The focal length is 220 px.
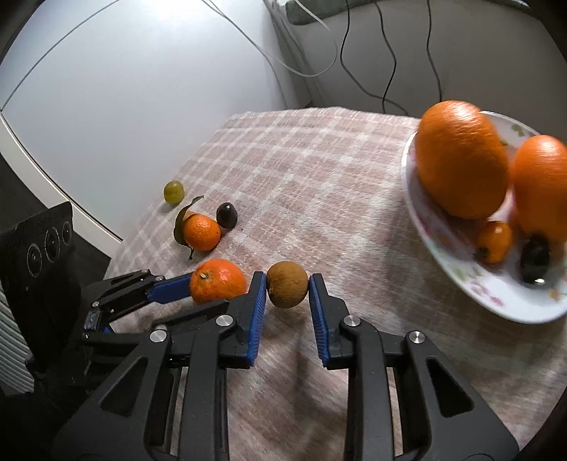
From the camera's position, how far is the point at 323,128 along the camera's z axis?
0.800ft

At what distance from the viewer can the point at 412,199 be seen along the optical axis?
110 mm

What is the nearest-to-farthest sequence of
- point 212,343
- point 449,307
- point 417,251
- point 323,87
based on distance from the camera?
point 212,343 < point 449,307 < point 417,251 < point 323,87

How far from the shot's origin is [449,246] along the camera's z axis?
9.2 cm

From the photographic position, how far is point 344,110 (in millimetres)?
254

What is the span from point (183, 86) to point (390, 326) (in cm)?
47.6

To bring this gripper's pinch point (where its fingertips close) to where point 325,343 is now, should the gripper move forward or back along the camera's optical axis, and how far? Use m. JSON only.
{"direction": "back", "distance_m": 0.058}

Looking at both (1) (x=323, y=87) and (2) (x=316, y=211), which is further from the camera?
(1) (x=323, y=87)

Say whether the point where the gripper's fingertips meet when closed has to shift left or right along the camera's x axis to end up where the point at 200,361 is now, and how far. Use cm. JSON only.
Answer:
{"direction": "left", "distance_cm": 2.8}

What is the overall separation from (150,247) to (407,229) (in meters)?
0.296

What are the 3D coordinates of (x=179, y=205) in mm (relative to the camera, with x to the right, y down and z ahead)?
(-150, -26, 285)

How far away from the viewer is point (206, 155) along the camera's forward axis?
0.340m

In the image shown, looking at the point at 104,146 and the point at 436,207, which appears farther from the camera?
the point at 104,146

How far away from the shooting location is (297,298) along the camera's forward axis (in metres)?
0.121

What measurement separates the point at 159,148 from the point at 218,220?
0.261m

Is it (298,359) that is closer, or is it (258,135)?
(298,359)

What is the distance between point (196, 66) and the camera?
1.085 feet

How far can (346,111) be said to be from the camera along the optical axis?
0.823ft

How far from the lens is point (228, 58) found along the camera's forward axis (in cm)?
37.1

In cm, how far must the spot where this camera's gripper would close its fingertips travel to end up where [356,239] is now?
5.9

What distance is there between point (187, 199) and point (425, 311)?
0.976 ft

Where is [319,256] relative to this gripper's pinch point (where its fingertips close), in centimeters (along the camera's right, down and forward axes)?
(2.3, -1.3, 2.5)

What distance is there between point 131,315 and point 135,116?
0.327 m

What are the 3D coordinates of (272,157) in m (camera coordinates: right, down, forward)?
(-0.015, -0.079, 0.252)

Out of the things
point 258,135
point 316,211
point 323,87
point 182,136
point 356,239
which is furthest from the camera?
point 323,87

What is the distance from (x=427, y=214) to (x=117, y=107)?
17.71 inches

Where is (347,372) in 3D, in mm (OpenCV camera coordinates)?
(36, 85, 100)
